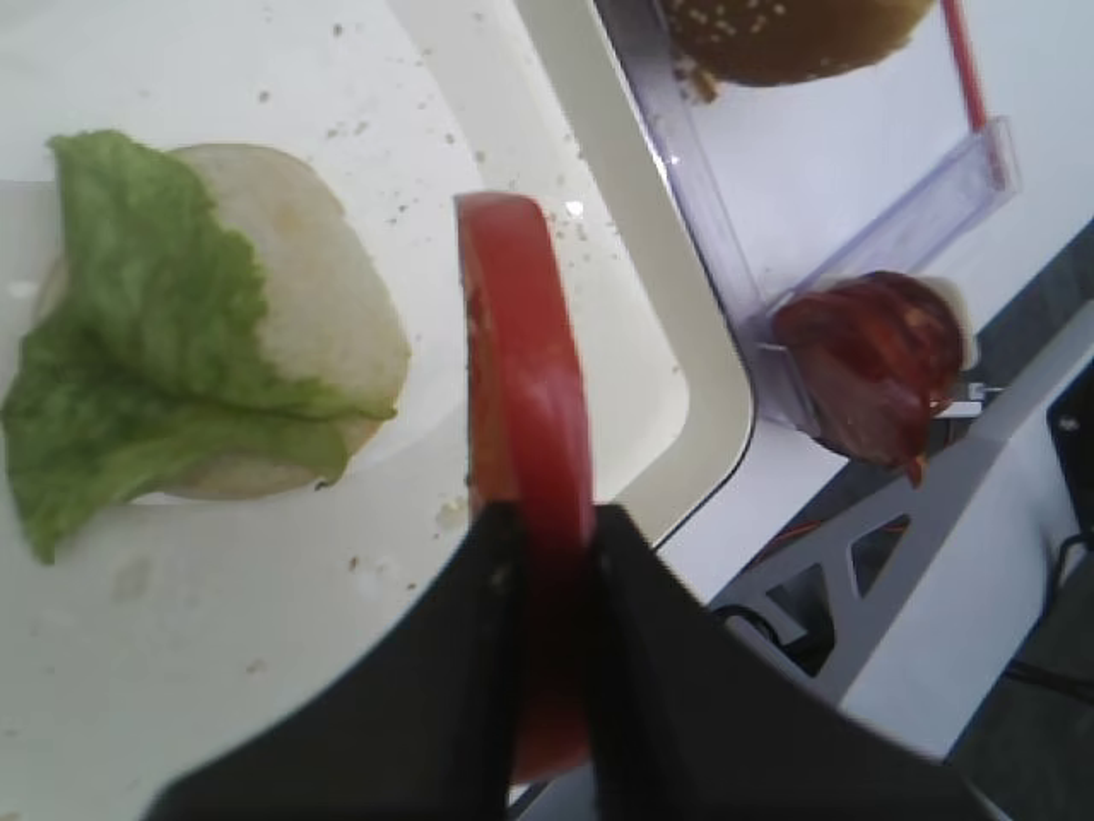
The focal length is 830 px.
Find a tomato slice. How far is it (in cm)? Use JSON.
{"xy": [530, 419], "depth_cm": 10.9}
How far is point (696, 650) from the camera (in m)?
0.08
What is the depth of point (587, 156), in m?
0.27
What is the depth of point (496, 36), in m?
0.25
